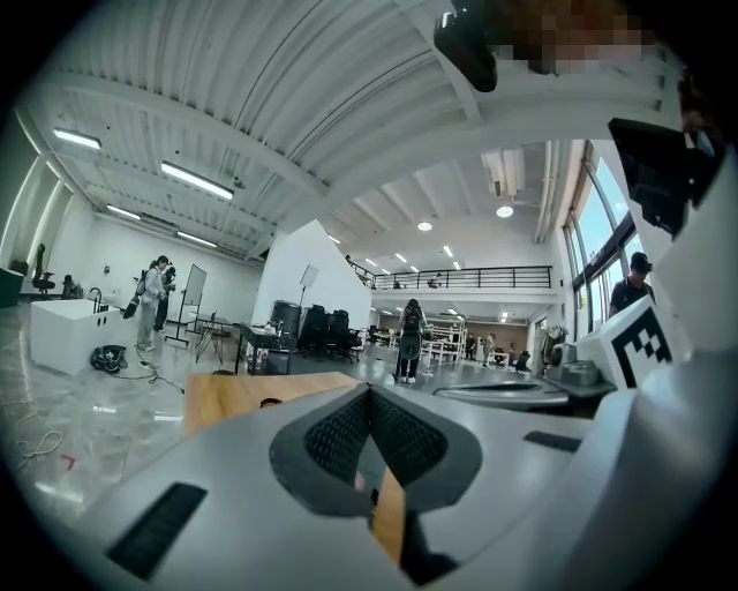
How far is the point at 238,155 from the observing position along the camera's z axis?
159.4 cm

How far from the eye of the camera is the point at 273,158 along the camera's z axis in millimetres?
1584

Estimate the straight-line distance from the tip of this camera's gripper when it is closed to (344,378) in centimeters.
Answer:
122.3

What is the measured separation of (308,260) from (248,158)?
2640mm

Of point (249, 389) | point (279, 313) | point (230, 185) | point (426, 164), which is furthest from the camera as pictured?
point (279, 313)

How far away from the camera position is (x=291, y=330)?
3.390 m

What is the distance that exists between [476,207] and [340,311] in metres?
5.989

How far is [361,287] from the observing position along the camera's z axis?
6.046 metres

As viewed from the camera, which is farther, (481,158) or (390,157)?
(481,158)

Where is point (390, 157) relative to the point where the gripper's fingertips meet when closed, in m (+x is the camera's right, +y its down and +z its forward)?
(0.227, -1.487, 1.385)

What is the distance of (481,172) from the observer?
3.844 meters

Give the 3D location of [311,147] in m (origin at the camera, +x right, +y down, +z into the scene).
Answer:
(-0.629, -1.702, 1.560)

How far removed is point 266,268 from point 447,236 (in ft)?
21.641

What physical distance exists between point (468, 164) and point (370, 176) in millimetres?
4234

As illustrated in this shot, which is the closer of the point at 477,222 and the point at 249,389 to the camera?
the point at 249,389

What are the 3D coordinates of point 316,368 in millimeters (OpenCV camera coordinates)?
(-902, 1273, 2893)

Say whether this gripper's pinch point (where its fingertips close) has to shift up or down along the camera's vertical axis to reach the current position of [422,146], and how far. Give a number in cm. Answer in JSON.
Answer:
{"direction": "up", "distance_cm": 145.1}

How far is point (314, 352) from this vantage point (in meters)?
4.015

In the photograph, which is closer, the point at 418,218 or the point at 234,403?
the point at 234,403

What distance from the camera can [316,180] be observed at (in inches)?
80.55

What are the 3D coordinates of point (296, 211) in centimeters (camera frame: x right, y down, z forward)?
(-121.4, -147.3, 270.3)

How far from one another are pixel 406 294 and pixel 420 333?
4031mm

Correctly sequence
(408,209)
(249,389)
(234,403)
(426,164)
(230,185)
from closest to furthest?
(234,403) < (249,389) < (426,164) < (230,185) < (408,209)

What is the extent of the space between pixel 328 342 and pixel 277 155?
11.466 feet

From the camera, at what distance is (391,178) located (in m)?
1.608

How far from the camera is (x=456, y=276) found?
20.366ft

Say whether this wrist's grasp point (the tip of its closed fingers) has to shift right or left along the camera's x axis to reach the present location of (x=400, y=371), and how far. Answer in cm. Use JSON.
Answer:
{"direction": "right", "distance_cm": 64.4}
